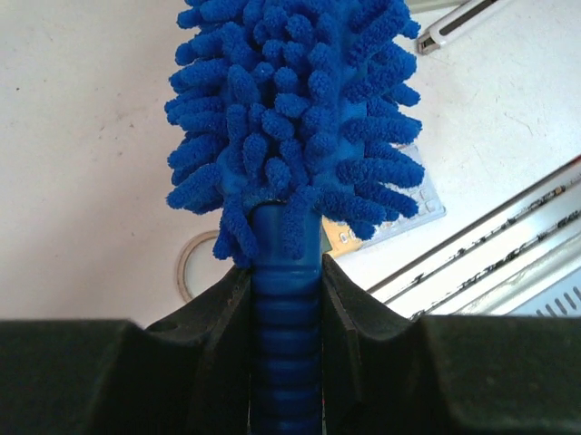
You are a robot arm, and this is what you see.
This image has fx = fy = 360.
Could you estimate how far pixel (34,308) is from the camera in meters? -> 0.390
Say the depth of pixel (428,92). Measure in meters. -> 0.388
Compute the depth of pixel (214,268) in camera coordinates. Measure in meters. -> 0.384
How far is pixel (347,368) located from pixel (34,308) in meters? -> 0.441
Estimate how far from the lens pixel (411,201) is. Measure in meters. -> 0.110
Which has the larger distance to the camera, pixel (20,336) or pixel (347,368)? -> pixel (347,368)
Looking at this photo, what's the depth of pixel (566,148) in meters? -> 0.373
